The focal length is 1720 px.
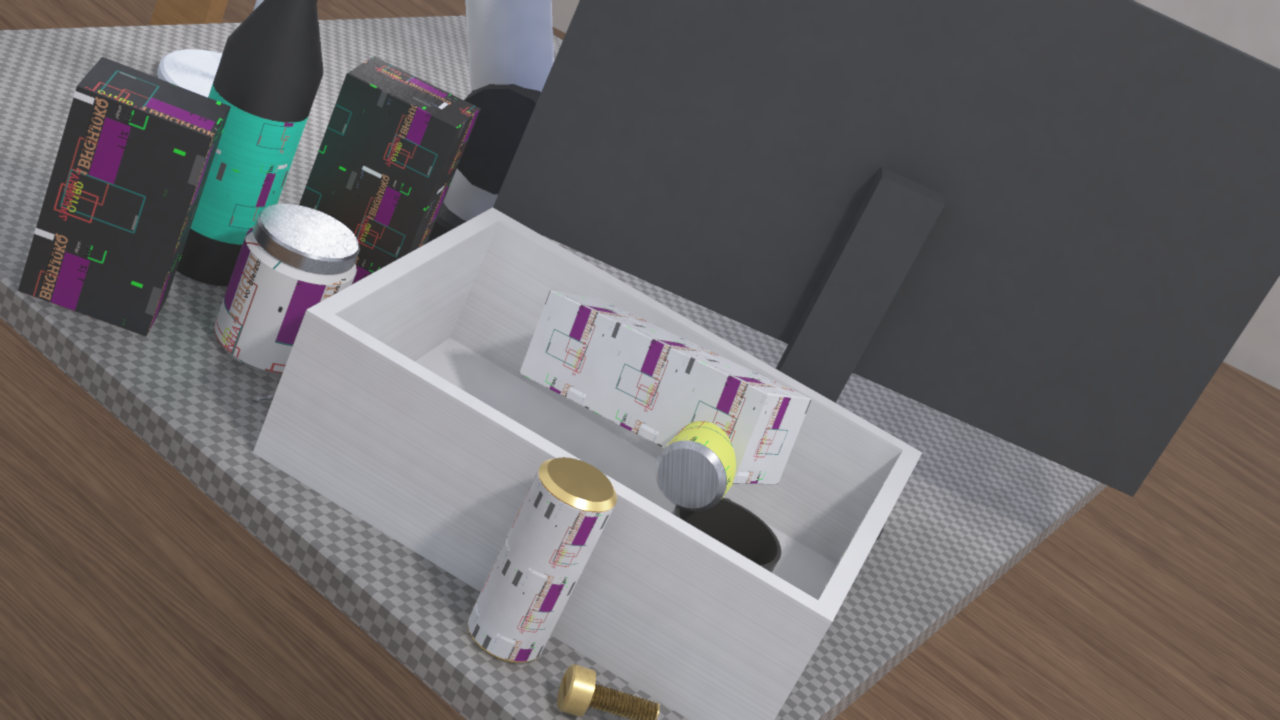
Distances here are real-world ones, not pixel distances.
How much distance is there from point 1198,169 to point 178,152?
780mm

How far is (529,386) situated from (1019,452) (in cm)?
57.3

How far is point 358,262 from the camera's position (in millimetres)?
1442

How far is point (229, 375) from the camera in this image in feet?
4.137

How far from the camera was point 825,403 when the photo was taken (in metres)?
1.349

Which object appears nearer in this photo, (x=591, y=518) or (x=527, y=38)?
(x=591, y=518)

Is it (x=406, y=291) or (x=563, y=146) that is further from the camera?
(x=563, y=146)

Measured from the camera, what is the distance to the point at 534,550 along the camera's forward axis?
3.501 ft

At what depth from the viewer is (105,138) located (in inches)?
46.69

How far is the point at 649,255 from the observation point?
1.437 m

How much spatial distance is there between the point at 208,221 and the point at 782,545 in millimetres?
519

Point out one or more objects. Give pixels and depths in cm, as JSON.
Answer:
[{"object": "box", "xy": [122, 195], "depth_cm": 120.6}, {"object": "can", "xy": [541, 559], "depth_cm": 106.8}]

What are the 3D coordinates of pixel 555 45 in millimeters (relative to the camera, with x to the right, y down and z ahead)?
(-110, -411, 2242)

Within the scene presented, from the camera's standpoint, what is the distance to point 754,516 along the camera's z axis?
1.231 meters

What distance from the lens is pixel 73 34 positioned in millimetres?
1655

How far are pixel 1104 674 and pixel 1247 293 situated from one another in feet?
5.168

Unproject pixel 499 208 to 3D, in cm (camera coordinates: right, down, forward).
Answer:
(-11.7, -12.7, 143.4)

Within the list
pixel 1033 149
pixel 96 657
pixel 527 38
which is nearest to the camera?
pixel 1033 149
